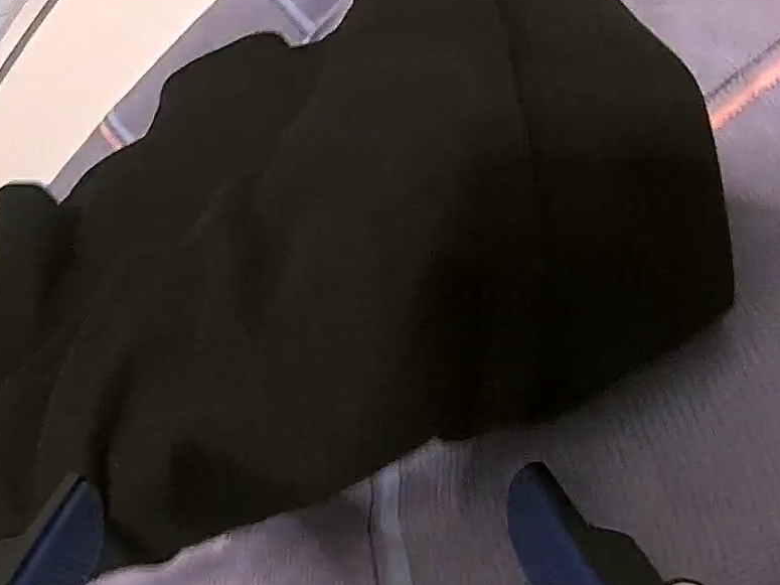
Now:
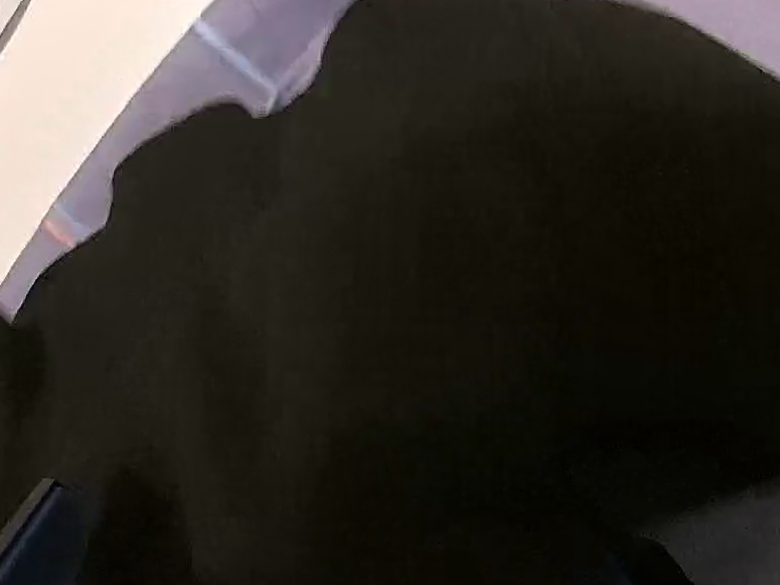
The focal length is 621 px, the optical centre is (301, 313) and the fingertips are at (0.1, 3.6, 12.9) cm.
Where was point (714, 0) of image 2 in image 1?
out of view
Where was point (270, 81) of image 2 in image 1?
[310, 21]
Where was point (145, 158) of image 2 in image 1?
[190, 77]
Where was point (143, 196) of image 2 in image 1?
[182, 112]
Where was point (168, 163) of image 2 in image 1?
[208, 86]
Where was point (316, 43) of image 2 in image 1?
out of view
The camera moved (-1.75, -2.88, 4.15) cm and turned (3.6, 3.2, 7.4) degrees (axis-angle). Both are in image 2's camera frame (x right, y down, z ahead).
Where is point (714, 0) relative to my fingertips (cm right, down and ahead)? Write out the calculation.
Same point in image 1: out of view, so can't triangulate
Estimated depth ≈ 11.7 cm
Right of the camera ≈ 10.5 cm
Down from the camera ≈ -8.0 cm
From the fingertips = (right, down, depth) - fingertips = (10.5, -8.0, 11.7) - (0.1, 3.6, 12.9) = (10.4, -11.6, -1.2) cm
Would closing now pinch that exact spot? no
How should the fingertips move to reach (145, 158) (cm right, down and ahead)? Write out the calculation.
Same point in image 1: (190, 77)
Lens distortion: too large to triangulate
Estimated depth ≈ 29.8 cm
Right of the camera ≈ -7.9 cm
Down from the camera ≈ -7.8 cm
From the fingertips = (right, down, depth) - fingertips = (-7.9, -7.8, 29.8) - (0.1, 3.6, 12.9) = (-8.0, -11.4, 16.9) cm
Would closing now pinch that exact spot? no
